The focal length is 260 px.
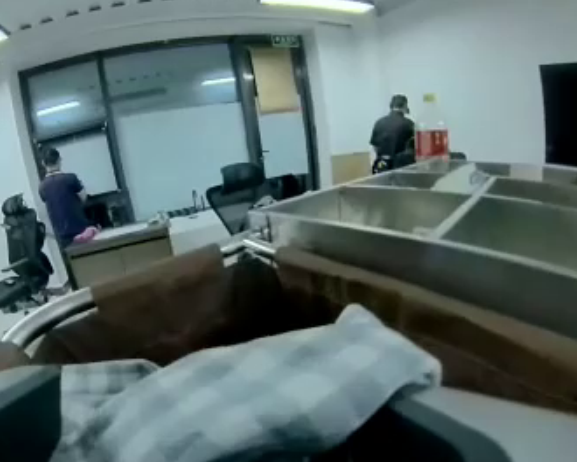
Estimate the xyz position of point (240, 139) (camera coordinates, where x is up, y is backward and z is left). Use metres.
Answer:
(1.142, -3.156, 0.554)

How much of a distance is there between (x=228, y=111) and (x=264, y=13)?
121.4cm

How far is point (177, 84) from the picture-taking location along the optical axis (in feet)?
8.803

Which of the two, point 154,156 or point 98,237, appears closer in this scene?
point 98,237

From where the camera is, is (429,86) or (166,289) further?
(429,86)

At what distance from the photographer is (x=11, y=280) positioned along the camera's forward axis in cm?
133.3

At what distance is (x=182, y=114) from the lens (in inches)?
109.35

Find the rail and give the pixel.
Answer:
(56, 308)

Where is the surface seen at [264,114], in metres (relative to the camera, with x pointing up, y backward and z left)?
(1.458, -3.206, 0.244)

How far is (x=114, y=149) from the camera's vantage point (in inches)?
96.39

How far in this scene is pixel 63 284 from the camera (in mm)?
2205

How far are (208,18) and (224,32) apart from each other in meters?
0.374

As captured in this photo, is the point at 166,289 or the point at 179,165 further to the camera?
the point at 179,165

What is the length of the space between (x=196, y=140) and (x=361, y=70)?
2320mm

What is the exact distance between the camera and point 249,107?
3089mm

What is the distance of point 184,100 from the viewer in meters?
2.757

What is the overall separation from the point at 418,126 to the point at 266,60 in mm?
3122

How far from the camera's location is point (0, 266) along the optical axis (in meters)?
1.697
